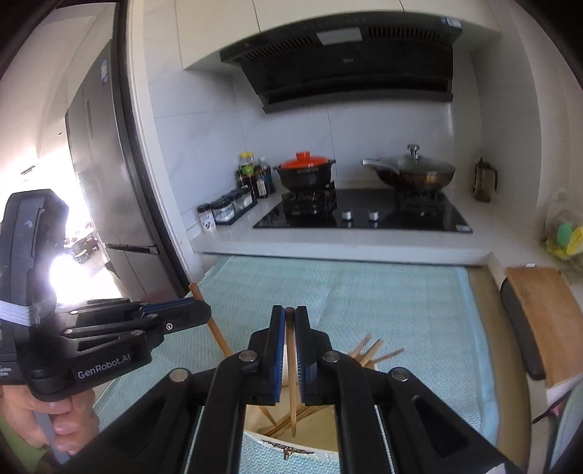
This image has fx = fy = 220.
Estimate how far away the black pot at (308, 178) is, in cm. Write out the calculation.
Physical span ≈ 19.8 cm
Edge pixels: (280, 180), (331, 174)
Span in the image = √((331 − 280)² + (180 − 174)²) = 51 px
Depth = focal length × physical span ÷ span in the image = 220 × 19.8 ÷ 51 = 85.4 cm
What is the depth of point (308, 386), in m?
0.069
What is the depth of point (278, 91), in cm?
81.7
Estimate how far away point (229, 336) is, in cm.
46.8
